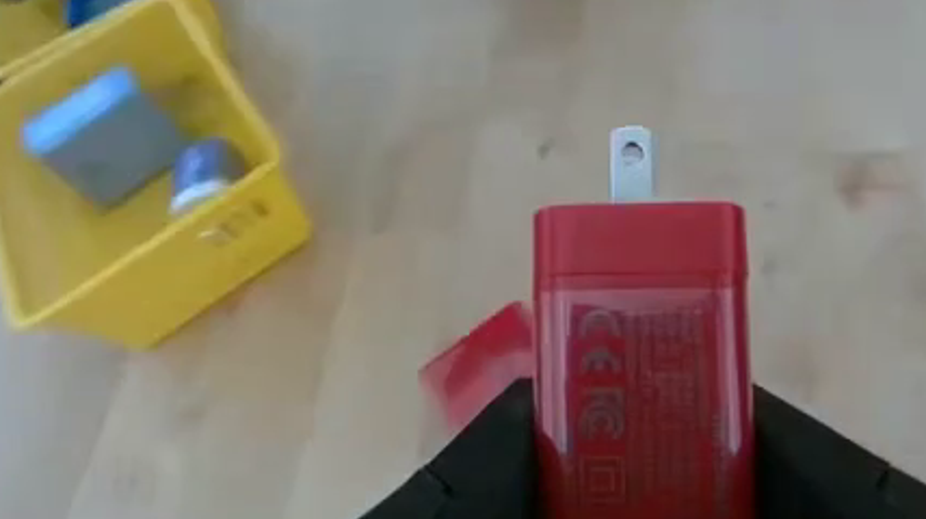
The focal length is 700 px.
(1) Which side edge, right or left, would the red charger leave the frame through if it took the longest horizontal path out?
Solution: Left
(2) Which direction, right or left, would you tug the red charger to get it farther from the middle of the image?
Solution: Right
